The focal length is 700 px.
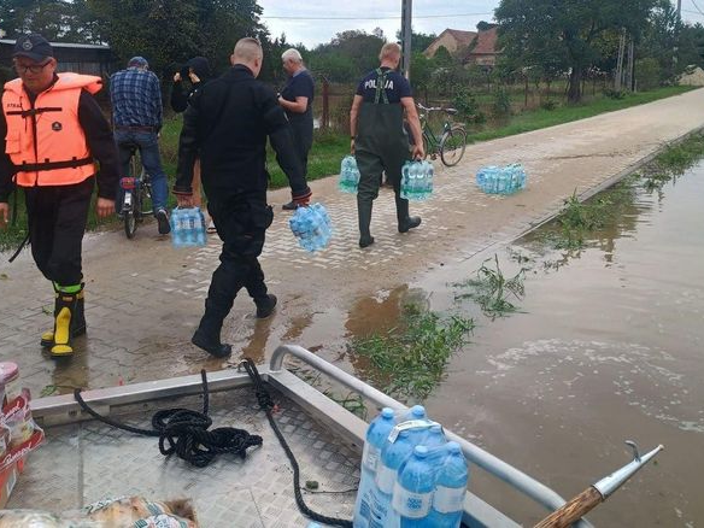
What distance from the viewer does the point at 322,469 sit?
289 cm

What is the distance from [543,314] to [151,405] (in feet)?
11.5

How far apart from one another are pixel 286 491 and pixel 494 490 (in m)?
1.19

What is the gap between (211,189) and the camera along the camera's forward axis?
189 inches

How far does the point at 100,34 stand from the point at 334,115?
15.8 metres

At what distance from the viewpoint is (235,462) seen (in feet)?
9.66

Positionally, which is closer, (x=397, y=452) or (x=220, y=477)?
(x=397, y=452)

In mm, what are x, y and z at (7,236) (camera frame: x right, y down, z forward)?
(-3862, -304, 7838)

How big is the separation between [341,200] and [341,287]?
4150 millimetres

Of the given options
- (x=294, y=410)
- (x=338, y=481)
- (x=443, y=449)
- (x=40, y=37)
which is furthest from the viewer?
(x=40, y=37)

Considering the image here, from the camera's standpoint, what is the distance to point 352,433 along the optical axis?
9.68 ft

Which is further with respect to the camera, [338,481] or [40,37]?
[40,37]

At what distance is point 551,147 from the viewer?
17.2 metres

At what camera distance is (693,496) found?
3.38m

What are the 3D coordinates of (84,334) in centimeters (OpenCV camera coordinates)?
(-199, 52, 521)

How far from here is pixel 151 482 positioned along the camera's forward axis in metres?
2.80

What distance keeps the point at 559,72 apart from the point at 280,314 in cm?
3898

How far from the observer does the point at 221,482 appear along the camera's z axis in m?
2.81

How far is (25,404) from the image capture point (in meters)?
2.88

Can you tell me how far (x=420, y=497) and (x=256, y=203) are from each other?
3.03 m

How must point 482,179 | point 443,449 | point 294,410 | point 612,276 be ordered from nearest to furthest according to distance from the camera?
point 443,449 < point 294,410 < point 612,276 < point 482,179

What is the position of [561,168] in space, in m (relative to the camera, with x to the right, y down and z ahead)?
(4.07, -1.87, 13.71)

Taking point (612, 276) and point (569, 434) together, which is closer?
point (569, 434)
